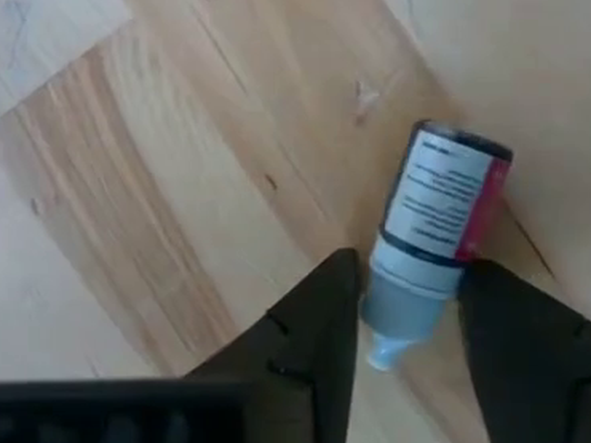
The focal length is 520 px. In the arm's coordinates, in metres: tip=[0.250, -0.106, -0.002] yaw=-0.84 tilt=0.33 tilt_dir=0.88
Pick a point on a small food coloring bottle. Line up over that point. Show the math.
Small food coloring bottle: pixel (438, 218)
Going straight down, the gripper lands at: (411, 275)
Error right in the picture ≈ 0.004 m
Error up in the picture ≈ 0.014 m
Picture right, in the arm's axes = (cos(yaw), sin(yaw)) = (cos(-0.84), sin(-0.84)) = (0.667, -0.745)
Picture up, in the arm's axes = (-sin(yaw), cos(yaw)) = (0.745, 0.667)
Move = error right * picture right + error up * picture up = 0.004 * (0.667, -0.745) + 0.014 * (0.745, 0.667) = (0.013, 0.006) m
New position = tip + move = (0.250, -0.106) + (0.013, 0.006) = (0.263, -0.100) m
Distance to move = sqrt(0.013^2 + 0.006^2) = 0.014 m
Lined up before moving (within 0.02 m)? 0.014 < 0.02, so yes
